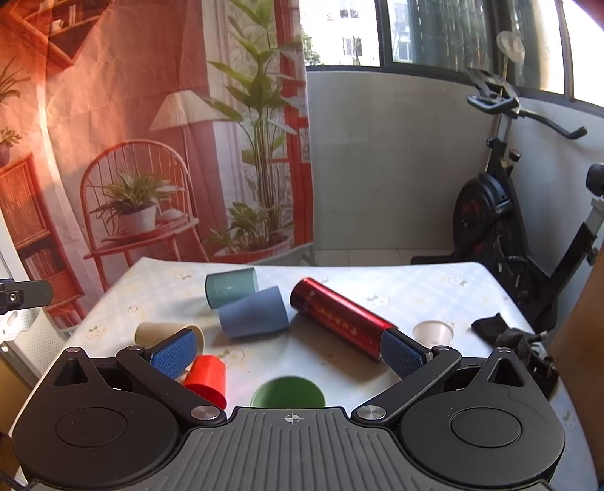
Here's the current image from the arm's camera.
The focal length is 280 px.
Would the green cup located at [288, 391] be more than 10 centimeters from the camera in this shot?
A) Yes B) No
=> A
Give me the depth of the dark strap located at [517, 342].
A) 33 centimeters B) 75 centimeters C) 50 centimeters D) 113 centimeters
=> A
Please compute the straight-line distance between the point at [466, 55] and the green cup located at [288, 391].
A) 197 centimeters B) 108 centimeters
=> A
i need the depth for the point at [210, 228]
A) 108 centimeters B) 195 centimeters
=> A
Estimate, in the real 3D scene, the distance from the point at [322, 61] to the dark strap located at [517, 342].
A) 151 centimeters B) 290 centimeters
=> A
Give me the depth of the point at [322, 61].
A) 587 centimeters B) 122 centimeters C) 267 centimeters
=> B
Does the point at [466, 55] lie farther from the camera than the point at [69, 172]?
A) Yes B) No
=> A
